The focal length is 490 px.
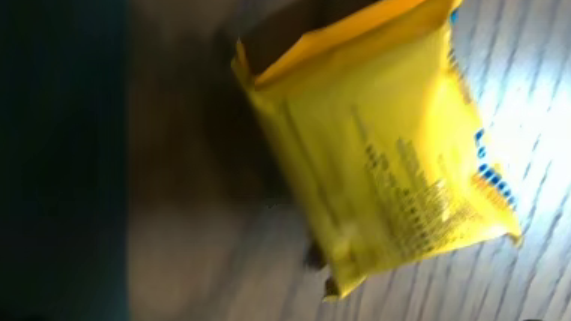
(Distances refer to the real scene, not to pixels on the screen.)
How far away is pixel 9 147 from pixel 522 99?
4.92 inches

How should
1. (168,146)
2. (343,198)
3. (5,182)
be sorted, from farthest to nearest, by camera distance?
1. (168,146)
2. (343,198)
3. (5,182)

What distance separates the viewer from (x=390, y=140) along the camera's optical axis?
11.0cm

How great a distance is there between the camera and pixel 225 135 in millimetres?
140

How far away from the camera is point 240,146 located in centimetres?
14.1

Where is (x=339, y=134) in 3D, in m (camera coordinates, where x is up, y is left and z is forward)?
(0.006, -0.012, 0.112)

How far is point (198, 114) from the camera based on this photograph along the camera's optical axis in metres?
0.139

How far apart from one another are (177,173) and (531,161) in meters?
0.102

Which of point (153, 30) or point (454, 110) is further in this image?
point (153, 30)

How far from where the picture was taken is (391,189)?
0.113m

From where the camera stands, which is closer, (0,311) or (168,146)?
(0,311)

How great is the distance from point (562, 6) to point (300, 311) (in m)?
0.116

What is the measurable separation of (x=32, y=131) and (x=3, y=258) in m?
0.026

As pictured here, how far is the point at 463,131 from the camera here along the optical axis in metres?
0.112

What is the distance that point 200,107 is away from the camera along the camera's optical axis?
13.8 cm

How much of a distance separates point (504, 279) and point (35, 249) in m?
0.132

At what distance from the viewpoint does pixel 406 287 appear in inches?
6.04

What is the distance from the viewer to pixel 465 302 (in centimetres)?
15.4

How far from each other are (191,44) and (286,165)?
4.4 cm

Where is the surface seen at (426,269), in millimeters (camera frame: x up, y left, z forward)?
(-34, -44, 151)

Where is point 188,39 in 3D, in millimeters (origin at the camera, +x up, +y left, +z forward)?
(33, 26, 132)

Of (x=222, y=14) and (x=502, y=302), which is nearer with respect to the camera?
(x=222, y=14)

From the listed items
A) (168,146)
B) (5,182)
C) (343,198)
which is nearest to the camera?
(5,182)
